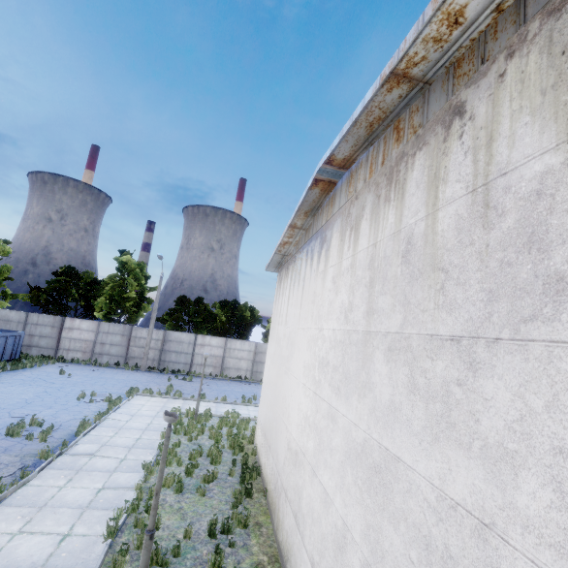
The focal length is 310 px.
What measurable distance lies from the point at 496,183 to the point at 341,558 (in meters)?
5.07

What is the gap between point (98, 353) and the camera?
28.1 metres

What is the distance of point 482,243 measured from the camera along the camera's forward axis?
108 inches

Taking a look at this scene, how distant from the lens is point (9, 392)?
1658cm

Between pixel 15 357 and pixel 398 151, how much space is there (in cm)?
3090

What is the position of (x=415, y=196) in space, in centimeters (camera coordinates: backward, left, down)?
(-395, -167, -112)

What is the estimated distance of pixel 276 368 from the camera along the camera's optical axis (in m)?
11.3

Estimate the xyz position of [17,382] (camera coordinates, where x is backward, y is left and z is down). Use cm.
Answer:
(-1865, 1594, 589)

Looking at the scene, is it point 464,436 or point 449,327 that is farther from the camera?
point 449,327

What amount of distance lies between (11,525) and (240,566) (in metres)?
5.29

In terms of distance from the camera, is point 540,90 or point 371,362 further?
point 371,362

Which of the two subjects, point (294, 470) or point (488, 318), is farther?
point (294, 470)

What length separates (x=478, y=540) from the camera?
2.31 meters

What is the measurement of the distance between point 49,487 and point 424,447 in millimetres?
10546

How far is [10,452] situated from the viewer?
10.3 m

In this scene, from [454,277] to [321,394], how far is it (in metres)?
4.01

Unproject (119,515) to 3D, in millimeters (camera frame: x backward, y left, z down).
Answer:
(-7707, 4071, 5730)

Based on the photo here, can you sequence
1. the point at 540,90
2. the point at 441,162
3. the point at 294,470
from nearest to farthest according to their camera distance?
1. the point at 540,90
2. the point at 441,162
3. the point at 294,470

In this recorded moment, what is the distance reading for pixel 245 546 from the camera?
7411 mm

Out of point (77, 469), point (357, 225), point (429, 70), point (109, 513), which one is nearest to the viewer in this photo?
point (429, 70)

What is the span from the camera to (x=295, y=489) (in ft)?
22.6

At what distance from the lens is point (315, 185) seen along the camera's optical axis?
767cm

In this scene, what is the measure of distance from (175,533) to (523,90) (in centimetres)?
1020
